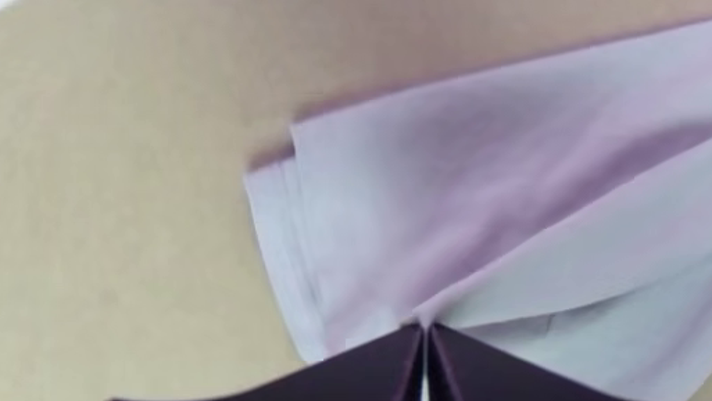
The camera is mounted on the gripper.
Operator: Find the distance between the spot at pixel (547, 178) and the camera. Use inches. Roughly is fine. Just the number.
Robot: 9
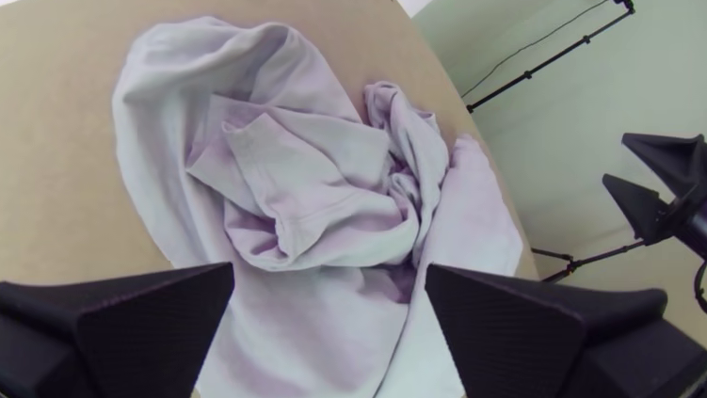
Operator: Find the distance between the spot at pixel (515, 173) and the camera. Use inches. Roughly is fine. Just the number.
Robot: 67
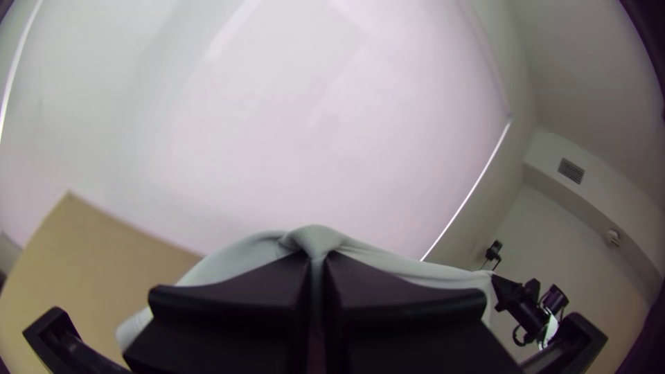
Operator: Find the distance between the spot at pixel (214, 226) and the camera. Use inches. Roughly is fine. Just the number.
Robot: 24
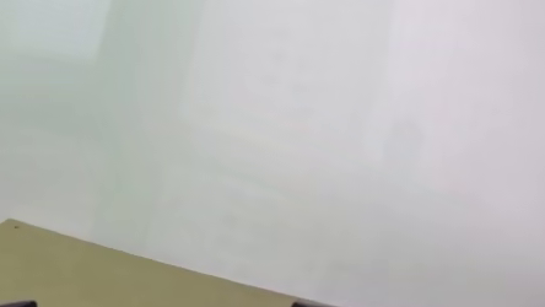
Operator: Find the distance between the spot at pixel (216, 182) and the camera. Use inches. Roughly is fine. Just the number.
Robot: 22
